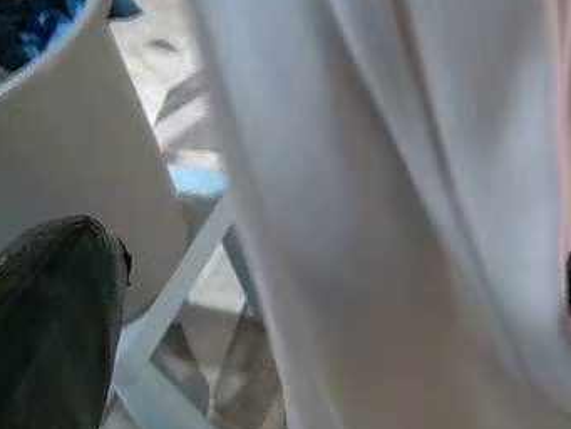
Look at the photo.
The distance between the lens and the spot at pixel 27,22 is 24.2 inches.
In this photo, of the spot at pixel 39,99 and the spot at pixel 236,426, the more distant one is the spot at pixel 236,426.
The camera depth at the spot at pixel 62,15 is 25.0 inches.
Comparing how far the spot at pixel 146,334 and the spot at pixel 42,314 are from the camera, the nearer is the spot at pixel 42,314.
The range from the camera to the spot at pixel 51,66 is 22.0 inches.
The Euclidean distance from the spot at pixel 27,22 to the spot at pixel 236,426 measures 23.7 inches.
